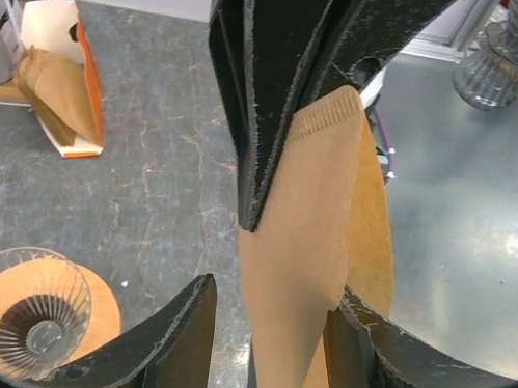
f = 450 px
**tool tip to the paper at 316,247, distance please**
Around 1.0 in, I'd say.

